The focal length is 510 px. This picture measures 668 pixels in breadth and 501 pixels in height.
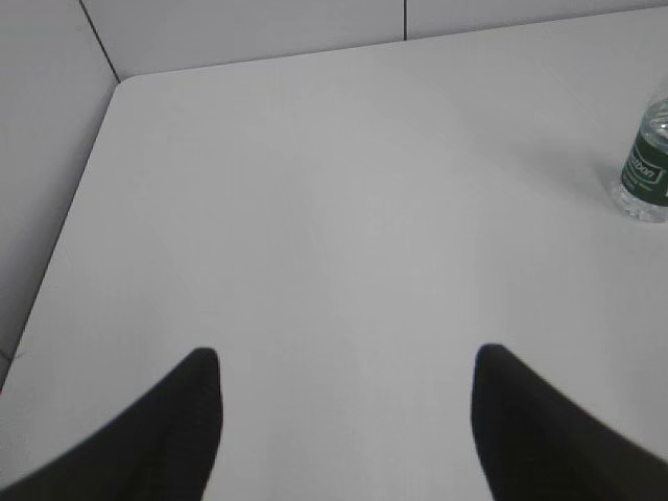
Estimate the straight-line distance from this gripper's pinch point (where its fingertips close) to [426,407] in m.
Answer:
0.260

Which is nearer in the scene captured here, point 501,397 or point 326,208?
point 501,397

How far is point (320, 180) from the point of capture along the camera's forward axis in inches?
20.64

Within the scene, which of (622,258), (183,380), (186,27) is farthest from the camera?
(186,27)

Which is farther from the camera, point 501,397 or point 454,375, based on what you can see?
point 454,375

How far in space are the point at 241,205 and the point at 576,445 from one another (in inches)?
18.04

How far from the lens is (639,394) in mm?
347

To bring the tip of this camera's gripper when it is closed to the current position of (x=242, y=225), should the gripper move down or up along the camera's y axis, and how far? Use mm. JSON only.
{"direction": "up", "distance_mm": 43}

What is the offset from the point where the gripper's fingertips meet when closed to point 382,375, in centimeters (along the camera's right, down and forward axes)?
(3.3, 6.9, 25.7)

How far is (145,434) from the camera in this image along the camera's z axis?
0.082m

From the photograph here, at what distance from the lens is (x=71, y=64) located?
600 millimetres

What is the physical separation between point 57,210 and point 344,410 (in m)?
0.385

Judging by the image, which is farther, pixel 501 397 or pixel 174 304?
pixel 174 304

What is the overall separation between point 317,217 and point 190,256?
0.124 metres

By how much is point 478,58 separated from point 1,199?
538mm

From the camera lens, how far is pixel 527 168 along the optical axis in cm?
50.0

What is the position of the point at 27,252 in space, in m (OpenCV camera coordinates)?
(-0.291, 0.018, 0.493)

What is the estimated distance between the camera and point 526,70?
1.993 feet

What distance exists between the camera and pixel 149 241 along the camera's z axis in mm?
495

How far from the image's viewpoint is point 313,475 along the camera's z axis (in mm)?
337

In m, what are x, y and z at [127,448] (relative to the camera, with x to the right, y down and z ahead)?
(-0.031, 0.033, 0.079)

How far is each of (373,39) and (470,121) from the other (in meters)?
0.210

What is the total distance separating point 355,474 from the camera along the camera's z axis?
334 mm

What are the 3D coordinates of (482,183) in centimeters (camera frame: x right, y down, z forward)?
(14.3, -4.8, 49.4)

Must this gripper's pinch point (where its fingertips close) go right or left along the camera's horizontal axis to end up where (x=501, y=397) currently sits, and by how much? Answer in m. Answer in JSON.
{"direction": "right", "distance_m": 0.030}

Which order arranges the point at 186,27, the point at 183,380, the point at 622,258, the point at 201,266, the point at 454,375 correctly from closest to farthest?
1. the point at 183,380
2. the point at 454,375
3. the point at 622,258
4. the point at 201,266
5. the point at 186,27

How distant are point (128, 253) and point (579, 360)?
39.4 centimetres
